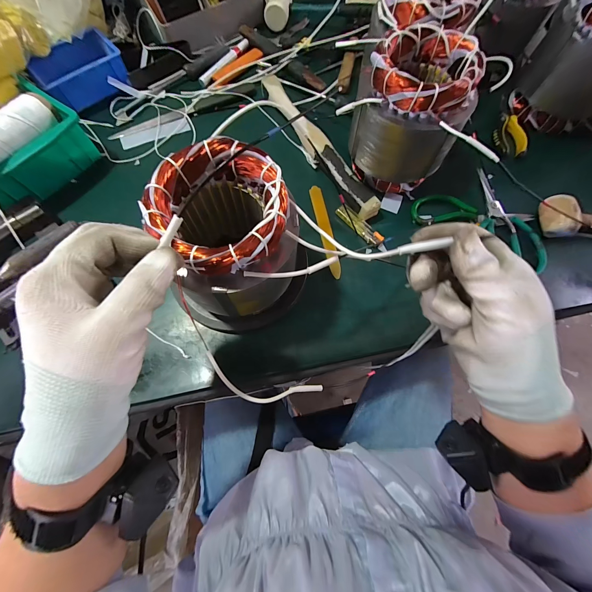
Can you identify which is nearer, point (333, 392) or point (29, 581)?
point (29, 581)

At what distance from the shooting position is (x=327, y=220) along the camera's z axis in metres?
0.431

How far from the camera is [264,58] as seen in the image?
535 mm

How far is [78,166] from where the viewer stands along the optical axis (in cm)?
44.0

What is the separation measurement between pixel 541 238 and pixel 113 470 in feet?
1.966

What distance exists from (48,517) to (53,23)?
69.3 centimetres

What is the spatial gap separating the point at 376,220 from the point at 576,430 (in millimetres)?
333

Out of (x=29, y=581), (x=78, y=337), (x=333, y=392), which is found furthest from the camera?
(x=333, y=392)

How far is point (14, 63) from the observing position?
40.1 centimetres

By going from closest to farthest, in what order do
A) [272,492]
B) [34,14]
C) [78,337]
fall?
[78,337]
[272,492]
[34,14]

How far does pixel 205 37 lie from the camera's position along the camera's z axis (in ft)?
1.759

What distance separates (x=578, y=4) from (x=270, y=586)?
0.807 m

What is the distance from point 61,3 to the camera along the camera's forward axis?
0.440 meters

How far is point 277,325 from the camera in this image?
37.6cm

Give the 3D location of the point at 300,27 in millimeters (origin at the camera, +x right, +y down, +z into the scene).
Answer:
(10, -569, 573)

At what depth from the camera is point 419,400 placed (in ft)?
1.649

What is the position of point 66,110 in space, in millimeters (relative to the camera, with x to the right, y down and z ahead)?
(-337, -271, 397)

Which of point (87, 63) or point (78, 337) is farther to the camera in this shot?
point (87, 63)

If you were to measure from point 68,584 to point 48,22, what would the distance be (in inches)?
29.27

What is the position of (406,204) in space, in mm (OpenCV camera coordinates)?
(182, -151, 445)

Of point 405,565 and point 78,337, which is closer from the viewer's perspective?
point 78,337

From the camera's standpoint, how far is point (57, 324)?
0.463ft

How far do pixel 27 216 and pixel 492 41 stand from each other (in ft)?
2.615
